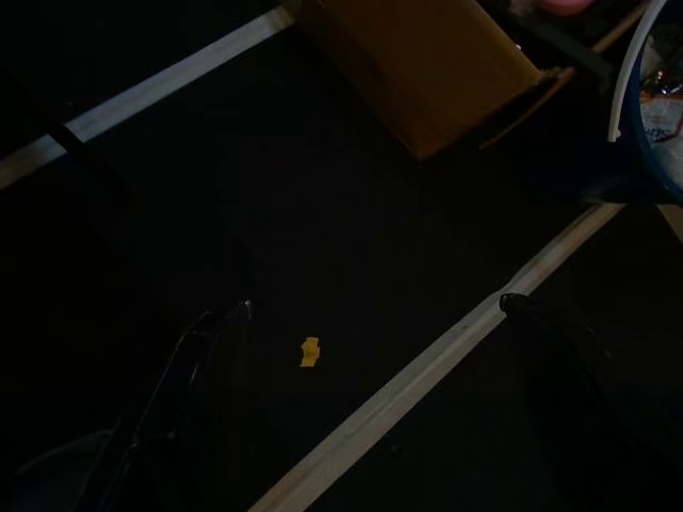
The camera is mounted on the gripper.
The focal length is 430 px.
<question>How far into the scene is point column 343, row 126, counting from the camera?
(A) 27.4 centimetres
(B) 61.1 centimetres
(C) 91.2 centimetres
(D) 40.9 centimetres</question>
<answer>B</answer>
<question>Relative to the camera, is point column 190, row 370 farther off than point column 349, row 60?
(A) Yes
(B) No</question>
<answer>B</answer>
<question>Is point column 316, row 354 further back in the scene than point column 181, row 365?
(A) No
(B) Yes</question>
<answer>B</answer>
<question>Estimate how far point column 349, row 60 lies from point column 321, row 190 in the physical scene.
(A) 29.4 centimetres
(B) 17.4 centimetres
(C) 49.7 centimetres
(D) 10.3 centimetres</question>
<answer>B</answer>
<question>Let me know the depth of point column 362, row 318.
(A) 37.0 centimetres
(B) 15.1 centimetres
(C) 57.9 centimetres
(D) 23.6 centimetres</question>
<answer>C</answer>
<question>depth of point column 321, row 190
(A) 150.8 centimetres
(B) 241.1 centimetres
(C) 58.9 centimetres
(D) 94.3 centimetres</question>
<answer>C</answer>
